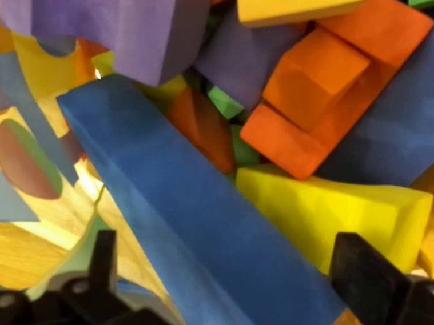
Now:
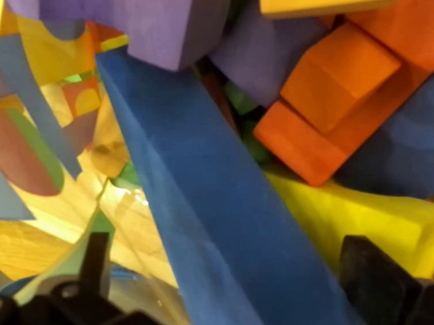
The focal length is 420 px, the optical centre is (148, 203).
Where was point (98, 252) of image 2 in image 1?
on the gripper
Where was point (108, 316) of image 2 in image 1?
on the gripper
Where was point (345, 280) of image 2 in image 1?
on the gripper
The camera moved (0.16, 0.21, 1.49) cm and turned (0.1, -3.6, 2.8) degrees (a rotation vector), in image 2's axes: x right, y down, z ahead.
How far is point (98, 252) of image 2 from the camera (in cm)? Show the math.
In image 1: it moves with the camera, so can't triangulate
Depth by eye ~ 13.8 cm
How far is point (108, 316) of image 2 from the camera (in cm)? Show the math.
In image 1: it moves with the camera, so can't triangulate
Depth by eye ~ 10.0 cm
